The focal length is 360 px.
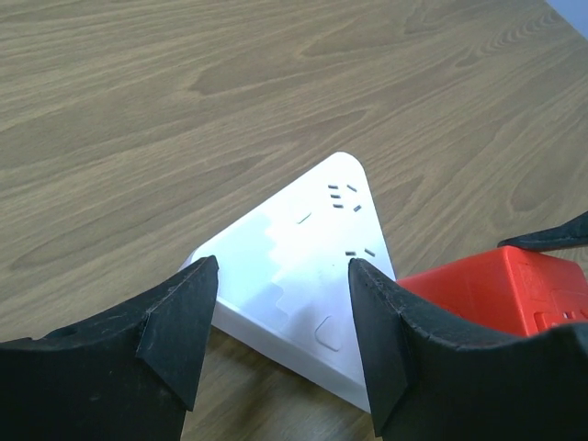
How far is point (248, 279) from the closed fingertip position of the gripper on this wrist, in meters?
0.02

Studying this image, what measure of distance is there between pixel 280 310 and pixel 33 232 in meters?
0.14

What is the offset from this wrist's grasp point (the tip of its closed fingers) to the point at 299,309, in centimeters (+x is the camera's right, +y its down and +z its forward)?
(0.7, 2.3, 1.8)

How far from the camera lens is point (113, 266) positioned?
19.1 cm

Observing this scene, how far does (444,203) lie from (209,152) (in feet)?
0.59

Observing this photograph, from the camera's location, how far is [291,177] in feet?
0.82

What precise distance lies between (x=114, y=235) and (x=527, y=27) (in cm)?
54.4

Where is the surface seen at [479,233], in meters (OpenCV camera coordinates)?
(0.142, 0.006, 0.279)

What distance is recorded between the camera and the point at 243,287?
160 mm

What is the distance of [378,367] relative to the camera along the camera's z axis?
0.10 metres

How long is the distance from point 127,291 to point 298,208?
0.10 meters

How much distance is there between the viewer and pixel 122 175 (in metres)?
0.21

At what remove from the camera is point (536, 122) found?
369mm

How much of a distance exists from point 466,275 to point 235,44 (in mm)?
254

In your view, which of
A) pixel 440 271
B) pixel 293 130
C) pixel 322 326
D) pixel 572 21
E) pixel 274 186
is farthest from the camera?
pixel 572 21

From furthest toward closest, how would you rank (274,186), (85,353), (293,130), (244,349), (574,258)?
(574,258) → (293,130) → (274,186) → (244,349) → (85,353)

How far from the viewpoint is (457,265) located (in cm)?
13.5

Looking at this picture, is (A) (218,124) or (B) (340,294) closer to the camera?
(B) (340,294)

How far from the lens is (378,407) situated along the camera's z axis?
0.10 metres

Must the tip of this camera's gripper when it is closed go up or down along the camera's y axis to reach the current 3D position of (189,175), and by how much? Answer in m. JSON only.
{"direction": "up", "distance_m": 0.048}

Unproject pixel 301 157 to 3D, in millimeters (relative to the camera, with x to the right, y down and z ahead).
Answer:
(4, -49, 259)

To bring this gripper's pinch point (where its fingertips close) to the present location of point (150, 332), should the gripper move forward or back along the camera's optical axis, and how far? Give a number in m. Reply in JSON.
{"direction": "back", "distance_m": 0.064}

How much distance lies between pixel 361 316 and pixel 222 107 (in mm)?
189

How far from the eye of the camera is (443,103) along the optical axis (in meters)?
0.34

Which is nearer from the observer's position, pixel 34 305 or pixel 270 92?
pixel 34 305

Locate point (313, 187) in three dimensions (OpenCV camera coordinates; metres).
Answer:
(0.010, -0.021, 0.205)

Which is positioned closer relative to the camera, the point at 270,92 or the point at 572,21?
the point at 270,92
